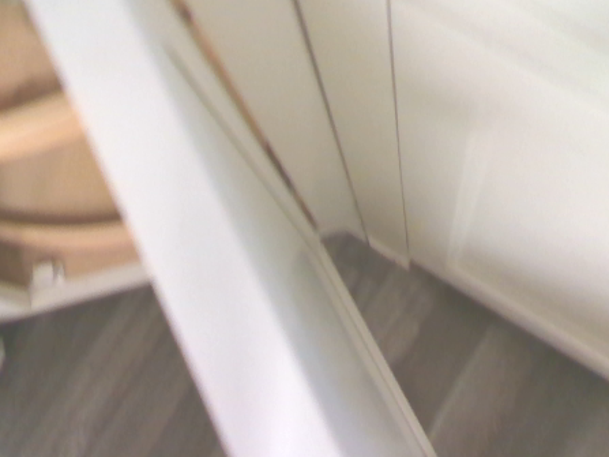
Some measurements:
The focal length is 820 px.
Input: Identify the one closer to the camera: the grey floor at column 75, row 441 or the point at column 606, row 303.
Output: the point at column 606, row 303
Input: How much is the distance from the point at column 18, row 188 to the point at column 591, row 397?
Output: 66.7 centimetres
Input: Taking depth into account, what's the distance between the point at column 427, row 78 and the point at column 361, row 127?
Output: 15.2 centimetres
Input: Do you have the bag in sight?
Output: no
